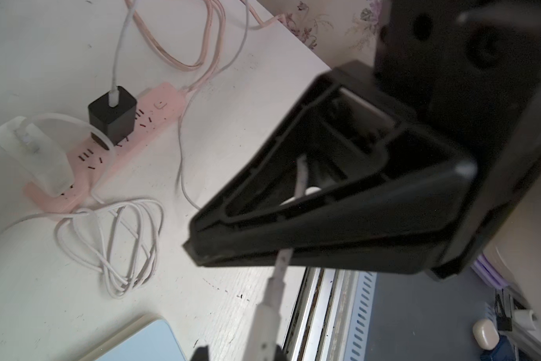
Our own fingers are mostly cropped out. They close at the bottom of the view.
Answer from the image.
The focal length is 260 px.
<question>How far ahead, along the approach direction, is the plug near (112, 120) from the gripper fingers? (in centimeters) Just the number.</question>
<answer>22.7</answer>
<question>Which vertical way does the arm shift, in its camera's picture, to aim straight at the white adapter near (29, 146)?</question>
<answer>up</answer>
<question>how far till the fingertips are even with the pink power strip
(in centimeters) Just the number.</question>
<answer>32.9</answer>
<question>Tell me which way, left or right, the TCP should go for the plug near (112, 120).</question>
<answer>left</answer>
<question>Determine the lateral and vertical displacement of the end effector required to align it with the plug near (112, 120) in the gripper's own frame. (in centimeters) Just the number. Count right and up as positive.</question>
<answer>[-13.5, 4.0]</answer>
